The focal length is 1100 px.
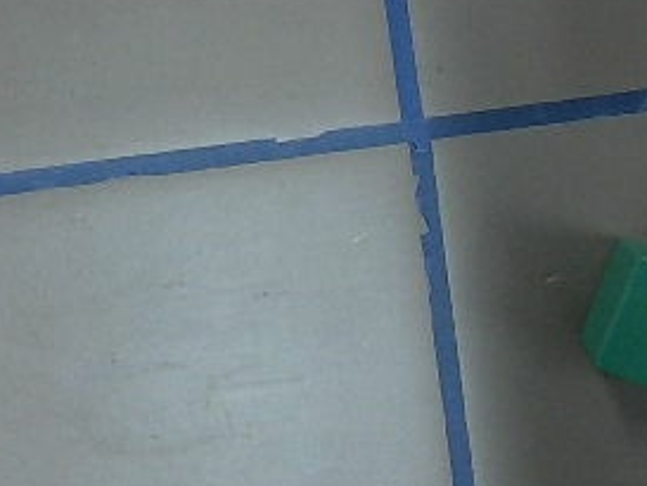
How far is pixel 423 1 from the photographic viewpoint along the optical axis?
1.553 ft

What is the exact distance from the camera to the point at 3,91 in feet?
1.635

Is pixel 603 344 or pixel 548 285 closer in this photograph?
pixel 603 344

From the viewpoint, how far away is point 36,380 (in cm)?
52.0

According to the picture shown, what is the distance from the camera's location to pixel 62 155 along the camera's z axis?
1.643 ft

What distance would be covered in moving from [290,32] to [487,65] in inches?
3.47

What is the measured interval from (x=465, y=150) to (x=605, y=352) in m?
0.107

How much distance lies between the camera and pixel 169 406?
516 mm

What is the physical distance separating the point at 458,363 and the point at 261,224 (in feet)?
0.357

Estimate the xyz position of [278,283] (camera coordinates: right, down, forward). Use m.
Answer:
(-0.020, 0.018, 0.501)

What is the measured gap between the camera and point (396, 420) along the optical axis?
50.7 centimetres

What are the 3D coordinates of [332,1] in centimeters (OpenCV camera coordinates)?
(0.4, -10.6, 47.7)

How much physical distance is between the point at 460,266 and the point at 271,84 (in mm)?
117

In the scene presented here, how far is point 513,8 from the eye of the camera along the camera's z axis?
0.470 m

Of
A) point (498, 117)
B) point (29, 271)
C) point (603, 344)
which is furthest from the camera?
point (29, 271)

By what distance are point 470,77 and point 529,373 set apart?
0.446ft

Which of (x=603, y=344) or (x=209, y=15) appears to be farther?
(x=209, y=15)

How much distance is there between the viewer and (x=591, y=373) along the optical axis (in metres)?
0.495

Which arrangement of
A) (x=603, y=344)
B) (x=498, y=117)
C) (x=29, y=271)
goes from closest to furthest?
(x=603, y=344) → (x=498, y=117) → (x=29, y=271)

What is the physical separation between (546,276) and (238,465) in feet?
0.541

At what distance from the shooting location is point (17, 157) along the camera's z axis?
503mm

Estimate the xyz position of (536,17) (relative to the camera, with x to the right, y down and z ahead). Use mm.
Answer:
(93, -98, 470)

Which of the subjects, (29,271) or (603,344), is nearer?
(603,344)
